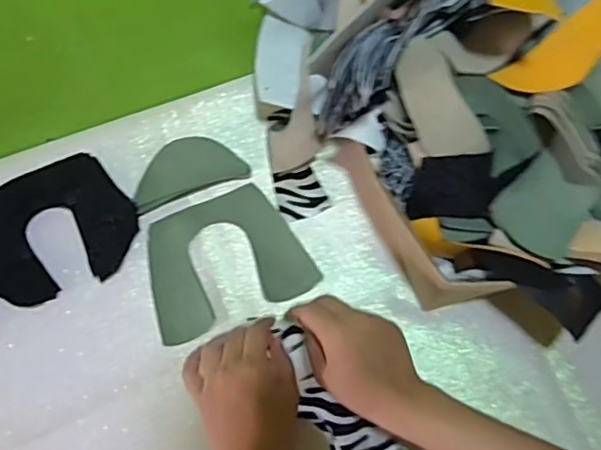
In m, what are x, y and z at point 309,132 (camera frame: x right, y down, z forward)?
(0.009, -0.088, 0.565)

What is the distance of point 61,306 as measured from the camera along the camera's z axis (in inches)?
22.77

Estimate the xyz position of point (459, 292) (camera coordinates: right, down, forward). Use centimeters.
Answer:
(13.1, 5.6, 48.5)

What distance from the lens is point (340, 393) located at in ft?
1.49

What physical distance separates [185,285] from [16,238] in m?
0.18

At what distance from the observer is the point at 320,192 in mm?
603

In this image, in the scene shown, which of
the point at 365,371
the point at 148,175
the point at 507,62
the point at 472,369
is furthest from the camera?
the point at 148,175

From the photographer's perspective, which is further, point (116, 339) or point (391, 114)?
point (116, 339)

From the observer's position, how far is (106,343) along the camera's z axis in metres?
0.57

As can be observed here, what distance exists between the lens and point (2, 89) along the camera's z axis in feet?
1.77

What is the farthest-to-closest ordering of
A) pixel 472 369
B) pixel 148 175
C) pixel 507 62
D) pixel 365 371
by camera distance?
pixel 148 175
pixel 472 369
pixel 507 62
pixel 365 371

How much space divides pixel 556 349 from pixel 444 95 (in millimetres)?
271

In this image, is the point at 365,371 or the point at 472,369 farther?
the point at 472,369

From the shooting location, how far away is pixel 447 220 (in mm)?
493

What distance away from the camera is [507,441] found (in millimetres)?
409

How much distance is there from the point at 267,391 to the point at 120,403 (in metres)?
0.18

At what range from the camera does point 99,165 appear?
61.9 cm

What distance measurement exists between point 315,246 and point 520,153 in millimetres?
210

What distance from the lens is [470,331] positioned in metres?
0.56

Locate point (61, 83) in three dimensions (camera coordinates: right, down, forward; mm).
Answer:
(-224, -133, 556)

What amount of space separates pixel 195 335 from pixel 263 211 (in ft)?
0.46

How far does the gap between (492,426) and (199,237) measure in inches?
12.80

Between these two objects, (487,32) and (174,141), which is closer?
(487,32)
